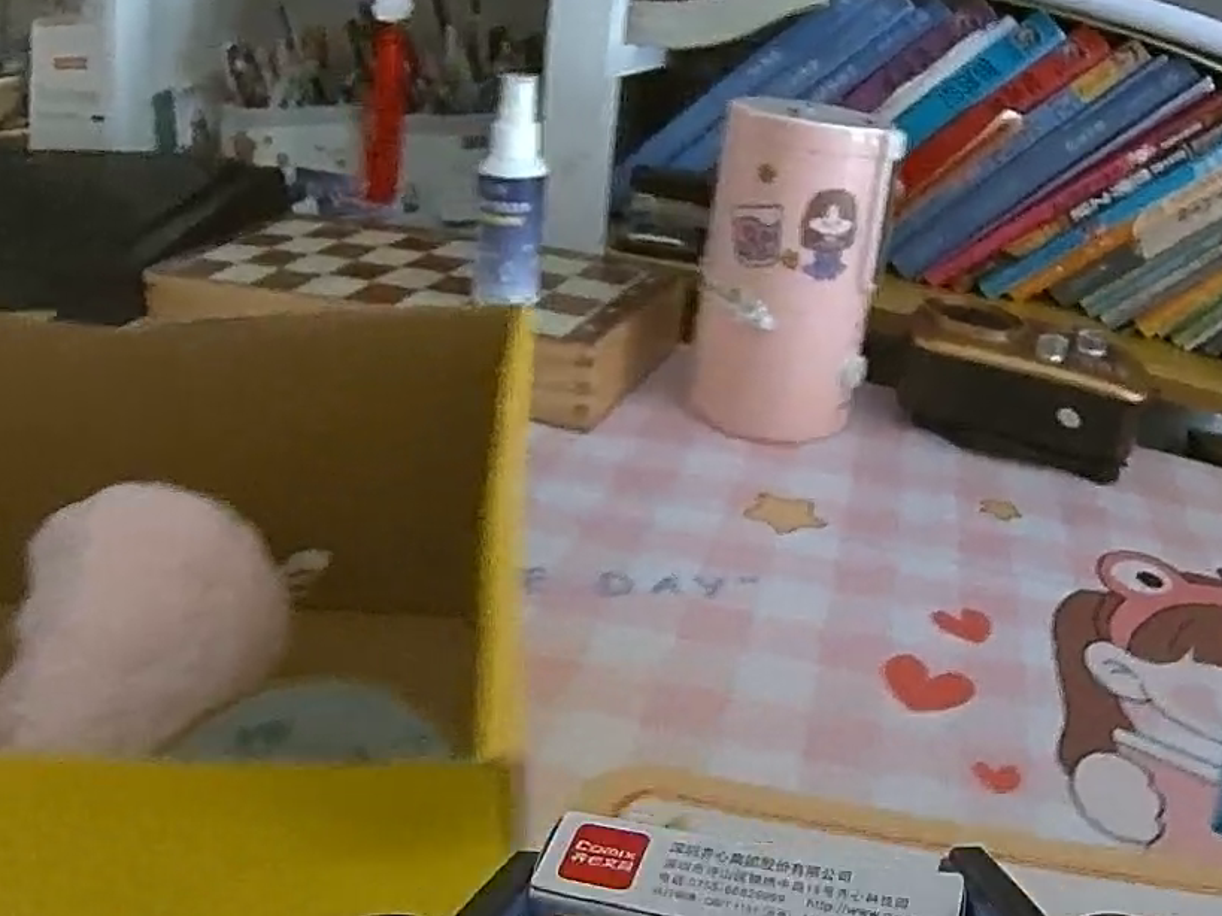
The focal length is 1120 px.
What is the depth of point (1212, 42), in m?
0.562
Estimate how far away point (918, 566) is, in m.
0.469
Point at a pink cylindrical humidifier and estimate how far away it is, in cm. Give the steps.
Position in the image: (787, 272)
Edge pixels: (702, 259), (874, 288)
Apparent size = √((874 - 702)² + (288 - 259)²) = 174 px
Actual size ≈ 8.4 cm
Depth = focal length · actual size / apparent size = 1120 · 8.4 / 174 = 54.1 cm
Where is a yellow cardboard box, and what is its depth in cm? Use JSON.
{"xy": [3, 861], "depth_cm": 15.5}
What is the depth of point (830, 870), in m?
0.129
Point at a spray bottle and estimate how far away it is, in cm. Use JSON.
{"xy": [508, 190], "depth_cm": 49.5}
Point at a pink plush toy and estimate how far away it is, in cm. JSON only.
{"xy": [145, 637], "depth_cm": 25.3}
